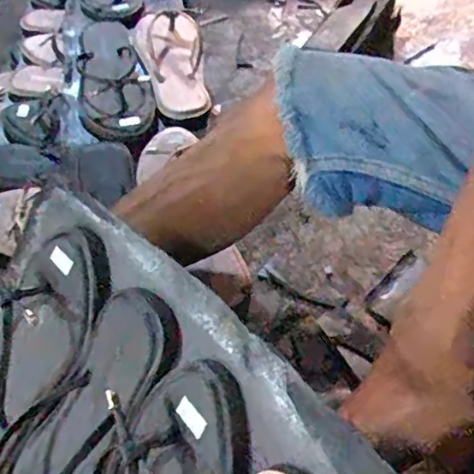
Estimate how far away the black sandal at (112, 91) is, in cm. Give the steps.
Edges: (109, 21), (119, 142)
Physical size ≈ 16.3 cm
Size in pixels = √((119 − 109)² + (142 − 21)²) = 121 px
Focal length ≈ 570 px
Depth = focal length × physical size ÷ size in pixels = 570 × 16.3 ÷ 121 = 76.8 cm
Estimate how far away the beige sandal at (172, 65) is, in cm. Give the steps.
Edges: (160, 10), (185, 120)
Physical size ≈ 15.4 cm
Size in pixels = √((185 − 160)² + (120 − 10)²) = 113 px
Depth = focal length × physical size ÷ size in pixels = 570 × 15.4 ÷ 113 = 77.7 cm
